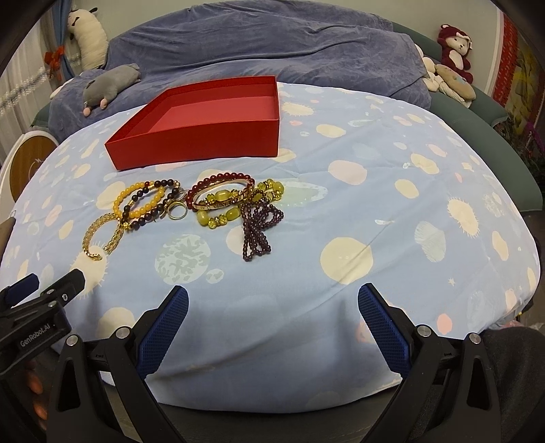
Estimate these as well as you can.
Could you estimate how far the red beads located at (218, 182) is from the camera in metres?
I'd estimate 0.219 m.
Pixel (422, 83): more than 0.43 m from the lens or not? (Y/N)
Y
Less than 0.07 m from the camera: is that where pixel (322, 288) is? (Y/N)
N
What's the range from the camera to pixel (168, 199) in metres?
Approximately 0.196 m.
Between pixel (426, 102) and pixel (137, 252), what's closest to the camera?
Pixel (137, 252) is closer.
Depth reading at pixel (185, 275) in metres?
Close to 0.155 m.
